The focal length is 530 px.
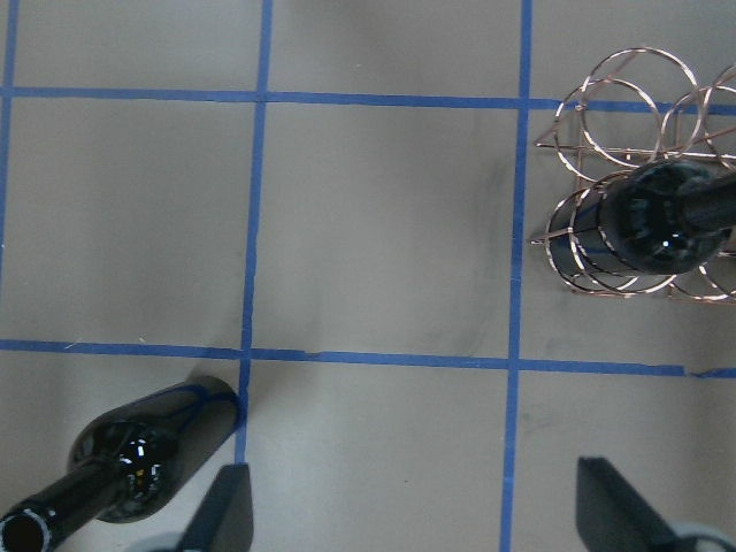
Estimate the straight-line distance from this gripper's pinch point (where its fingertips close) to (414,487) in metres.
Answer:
0.350

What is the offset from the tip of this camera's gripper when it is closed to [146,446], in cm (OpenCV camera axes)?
(-15.1, 4.7, 16.7)

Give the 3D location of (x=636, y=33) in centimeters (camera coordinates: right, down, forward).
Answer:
(24.1, -22.0, 48.7)

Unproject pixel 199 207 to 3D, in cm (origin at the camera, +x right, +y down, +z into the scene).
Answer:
(-16.3, -6.1, 49.4)

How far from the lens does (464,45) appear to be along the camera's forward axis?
491mm

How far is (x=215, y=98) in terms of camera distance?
1.628 ft

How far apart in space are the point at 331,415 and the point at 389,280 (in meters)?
0.135

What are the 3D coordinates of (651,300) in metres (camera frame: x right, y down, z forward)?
(0.250, 0.025, 0.481)

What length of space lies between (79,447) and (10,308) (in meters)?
0.245

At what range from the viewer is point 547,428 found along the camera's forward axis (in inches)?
18.90

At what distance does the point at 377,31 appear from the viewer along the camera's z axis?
49.4cm

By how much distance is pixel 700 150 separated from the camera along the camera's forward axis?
0.483 m

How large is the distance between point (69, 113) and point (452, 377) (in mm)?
436

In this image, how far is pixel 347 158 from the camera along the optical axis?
492mm

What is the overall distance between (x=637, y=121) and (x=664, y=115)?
0.081 ft

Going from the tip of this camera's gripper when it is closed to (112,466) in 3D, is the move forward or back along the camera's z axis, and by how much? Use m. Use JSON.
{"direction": "forward", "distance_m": 0.148}

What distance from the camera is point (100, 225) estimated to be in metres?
0.496

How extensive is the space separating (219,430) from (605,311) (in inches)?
13.80

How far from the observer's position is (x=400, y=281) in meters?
0.487

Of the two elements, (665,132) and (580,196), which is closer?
(580,196)

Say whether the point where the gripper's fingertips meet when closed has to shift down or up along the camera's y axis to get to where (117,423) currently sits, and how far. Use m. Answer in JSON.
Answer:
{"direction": "down", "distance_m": 0.035}

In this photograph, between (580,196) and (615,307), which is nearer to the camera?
(580,196)

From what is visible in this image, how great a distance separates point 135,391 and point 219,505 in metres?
0.419

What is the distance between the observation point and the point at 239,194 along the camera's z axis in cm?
49.4
